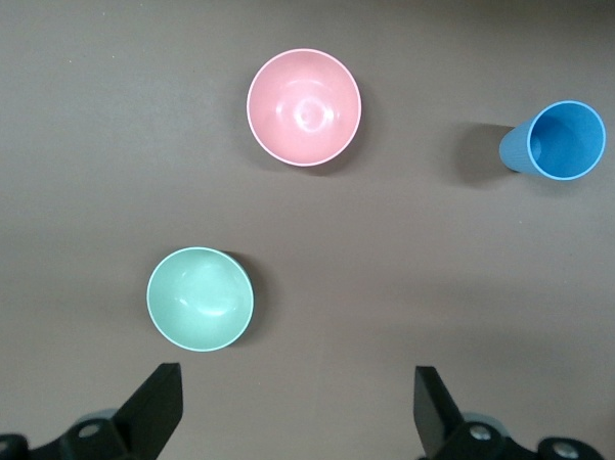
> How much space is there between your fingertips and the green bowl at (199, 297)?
I estimate 16.5 in.
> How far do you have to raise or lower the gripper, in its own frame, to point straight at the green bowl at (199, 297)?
Move the gripper 3.1 in down.
